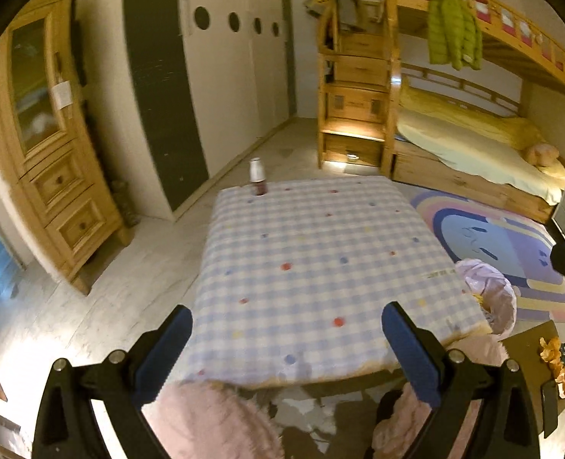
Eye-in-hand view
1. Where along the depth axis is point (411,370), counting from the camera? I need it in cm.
7.0 centimeters
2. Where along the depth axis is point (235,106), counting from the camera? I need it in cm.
153.4 centimeters
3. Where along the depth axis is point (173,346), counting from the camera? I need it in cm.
8.3 centimeters
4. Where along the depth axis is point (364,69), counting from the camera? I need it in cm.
159.6 centimeters
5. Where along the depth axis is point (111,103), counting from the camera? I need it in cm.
82.2 centimeters
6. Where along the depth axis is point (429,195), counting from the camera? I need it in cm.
129.3 centimeters
